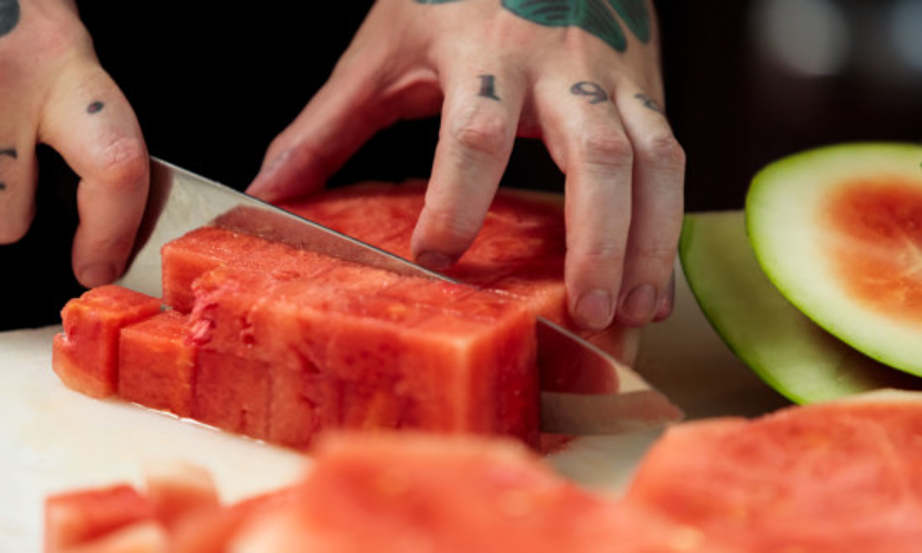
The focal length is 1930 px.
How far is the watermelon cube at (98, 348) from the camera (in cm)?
55.0
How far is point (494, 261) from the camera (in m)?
0.580
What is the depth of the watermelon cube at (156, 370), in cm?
54.2
